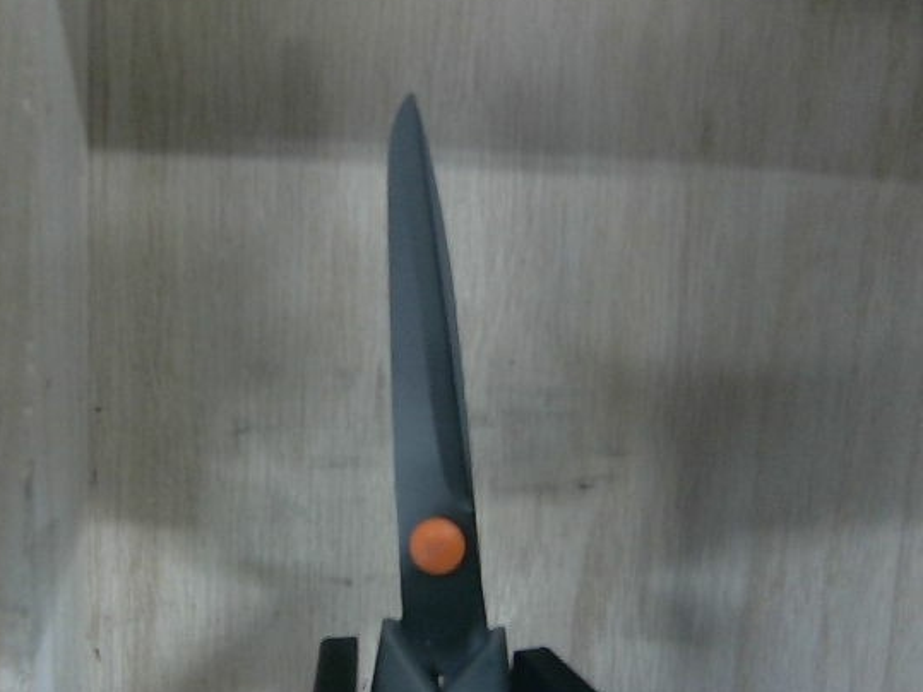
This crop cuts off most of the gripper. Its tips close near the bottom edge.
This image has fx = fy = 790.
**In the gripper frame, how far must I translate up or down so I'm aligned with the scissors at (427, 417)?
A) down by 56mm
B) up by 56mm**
B)

